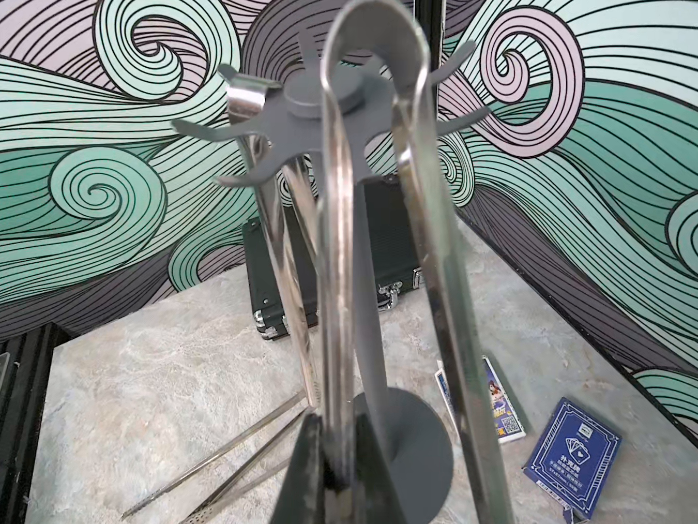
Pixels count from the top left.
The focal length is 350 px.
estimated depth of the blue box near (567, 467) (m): 0.37
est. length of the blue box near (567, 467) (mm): 96
